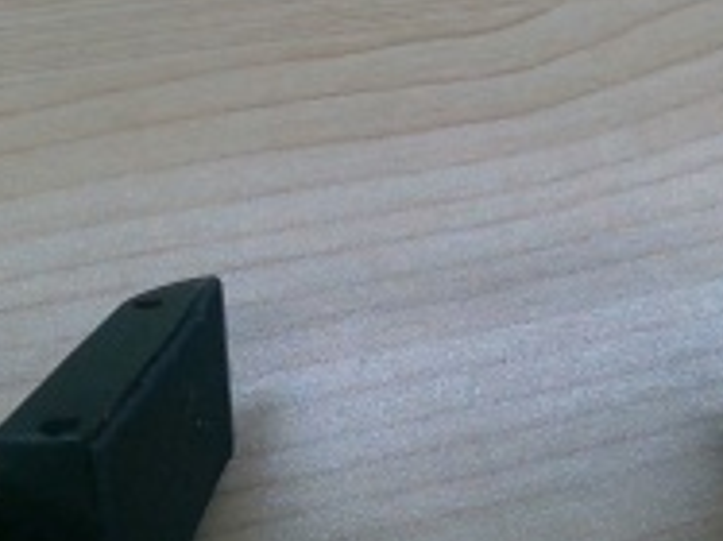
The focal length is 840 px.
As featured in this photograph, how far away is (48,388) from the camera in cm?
7.5

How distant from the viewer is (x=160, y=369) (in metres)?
0.079

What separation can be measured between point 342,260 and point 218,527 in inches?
1.63

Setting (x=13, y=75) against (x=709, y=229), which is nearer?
(x=709, y=229)

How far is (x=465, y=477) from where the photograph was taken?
0.108 meters

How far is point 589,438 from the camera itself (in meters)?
0.109

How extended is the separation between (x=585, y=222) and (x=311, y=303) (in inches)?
1.70

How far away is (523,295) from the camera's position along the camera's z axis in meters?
0.120

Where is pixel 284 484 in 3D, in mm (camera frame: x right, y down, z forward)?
(-10, 28, 109)

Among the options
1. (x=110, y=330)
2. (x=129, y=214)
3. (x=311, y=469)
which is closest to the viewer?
(x=110, y=330)

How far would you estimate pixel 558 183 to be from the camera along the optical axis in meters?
0.129

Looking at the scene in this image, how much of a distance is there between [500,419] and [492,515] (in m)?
0.013

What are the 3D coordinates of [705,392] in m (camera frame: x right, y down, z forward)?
(0.047, 0.017, 0.111)

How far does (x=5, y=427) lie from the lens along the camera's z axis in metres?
0.069

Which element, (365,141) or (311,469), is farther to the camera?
(365,141)

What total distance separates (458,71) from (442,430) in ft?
0.206

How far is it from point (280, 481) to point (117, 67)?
77 millimetres

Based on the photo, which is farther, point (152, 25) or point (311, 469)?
point (152, 25)

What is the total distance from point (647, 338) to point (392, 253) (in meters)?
0.039

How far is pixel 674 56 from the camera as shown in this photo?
141 millimetres

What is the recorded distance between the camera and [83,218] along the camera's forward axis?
0.131m

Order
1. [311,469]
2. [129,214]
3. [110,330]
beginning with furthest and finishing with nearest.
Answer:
[129,214] → [311,469] → [110,330]

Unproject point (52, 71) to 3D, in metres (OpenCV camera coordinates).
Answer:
(-0.052, -0.033, 0.145)
